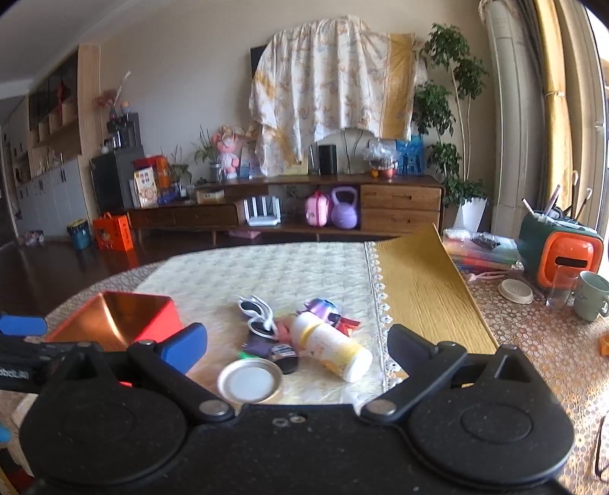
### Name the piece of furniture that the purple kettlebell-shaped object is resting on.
the wooden TV cabinet

### Relative to the camera, is the surface at (223, 328) nearer than the round lid at (249, 381)? (yes/no)
no

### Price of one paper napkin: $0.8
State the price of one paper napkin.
One paper napkin costs $0.8.

### need distance the white bottle at (327, 347) to the round lid at (249, 381)
(in centimetres)
around 10 centimetres

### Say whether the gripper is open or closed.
open

### distance camera the white bottle at (327, 347)
(in centimetres)
around 32 centimetres

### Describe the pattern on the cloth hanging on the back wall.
It has a floral pattern on a pale background.

